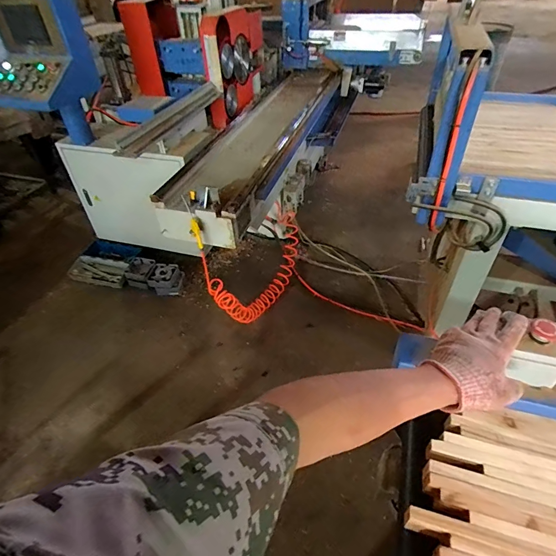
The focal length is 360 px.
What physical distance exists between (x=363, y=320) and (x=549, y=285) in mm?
834

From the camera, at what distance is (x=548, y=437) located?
53.4 cm

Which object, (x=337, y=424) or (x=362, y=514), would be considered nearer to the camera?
(x=337, y=424)

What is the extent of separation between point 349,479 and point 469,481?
102.4cm

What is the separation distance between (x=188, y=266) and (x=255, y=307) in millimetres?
649

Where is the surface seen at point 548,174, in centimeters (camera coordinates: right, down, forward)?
(84.2, -32.3, 113.1)

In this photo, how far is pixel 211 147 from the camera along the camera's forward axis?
1794 mm

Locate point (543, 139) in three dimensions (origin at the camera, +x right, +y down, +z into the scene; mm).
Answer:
(966, -504, 1323)

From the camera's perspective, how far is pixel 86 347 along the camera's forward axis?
1.741m

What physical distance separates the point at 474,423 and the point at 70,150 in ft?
6.504

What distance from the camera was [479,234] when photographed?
1215 millimetres

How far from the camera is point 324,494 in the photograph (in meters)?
1.391

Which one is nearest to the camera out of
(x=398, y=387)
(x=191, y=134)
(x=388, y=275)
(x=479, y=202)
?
(x=398, y=387)

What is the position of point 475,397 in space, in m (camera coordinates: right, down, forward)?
(0.250, 0.151, 0.460)

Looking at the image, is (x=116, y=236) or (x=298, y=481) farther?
(x=116, y=236)

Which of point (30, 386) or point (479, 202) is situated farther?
point (30, 386)

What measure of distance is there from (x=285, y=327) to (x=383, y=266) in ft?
2.342

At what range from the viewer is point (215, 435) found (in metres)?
0.292

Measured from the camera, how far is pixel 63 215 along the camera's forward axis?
247.5 cm

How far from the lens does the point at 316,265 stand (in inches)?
88.71

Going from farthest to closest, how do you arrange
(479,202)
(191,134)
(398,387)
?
(191,134), (479,202), (398,387)

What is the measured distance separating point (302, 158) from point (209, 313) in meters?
1.231

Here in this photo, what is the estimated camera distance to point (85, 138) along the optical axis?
216.2 centimetres
